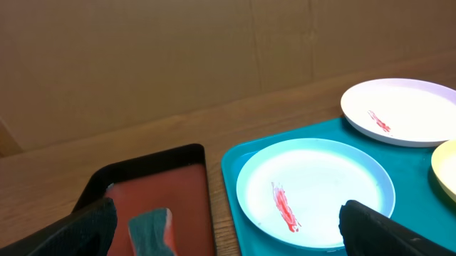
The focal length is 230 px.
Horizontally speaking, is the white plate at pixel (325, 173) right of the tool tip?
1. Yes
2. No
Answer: 1. Yes
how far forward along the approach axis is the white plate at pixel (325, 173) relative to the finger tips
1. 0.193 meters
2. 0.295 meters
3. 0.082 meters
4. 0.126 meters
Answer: 1. 0.193 meters
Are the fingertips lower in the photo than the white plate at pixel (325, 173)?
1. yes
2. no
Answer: 1. yes
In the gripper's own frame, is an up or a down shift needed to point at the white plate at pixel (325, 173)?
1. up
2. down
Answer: 2. down
